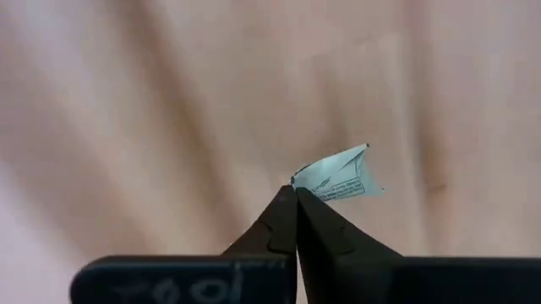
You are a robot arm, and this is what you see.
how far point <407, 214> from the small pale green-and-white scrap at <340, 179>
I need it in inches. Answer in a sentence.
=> The segment joining point <407, 214> and the small pale green-and-white scrap at <340, 179> has a length of 2.0 inches.
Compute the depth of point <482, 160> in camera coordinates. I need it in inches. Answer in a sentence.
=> The distance from the camera to point <482, 160> comes out to 5.3 inches.
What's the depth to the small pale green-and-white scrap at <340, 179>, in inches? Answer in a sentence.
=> In camera coordinates, the small pale green-and-white scrap at <340, 179> has a depth of 4.6 inches.
